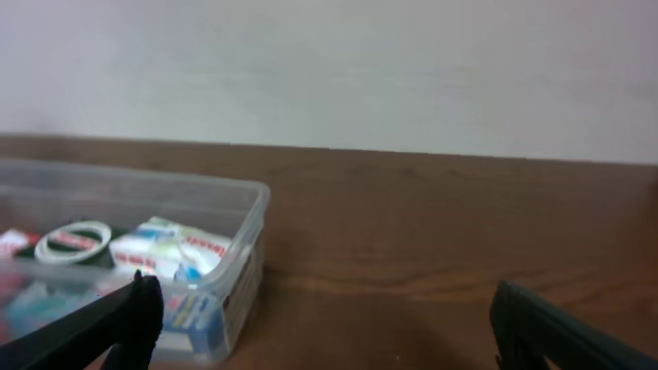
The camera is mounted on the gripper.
Q: Estimate the distance from the camera to point (x=47, y=300). Use millimeters.
A: 241
Q: Estimate the distance from the camera to point (x=275, y=273). Use millimeters.
A: 343
Q: Estimate the distance from the camera to point (x=188, y=70). Use millimeters.
A: 583
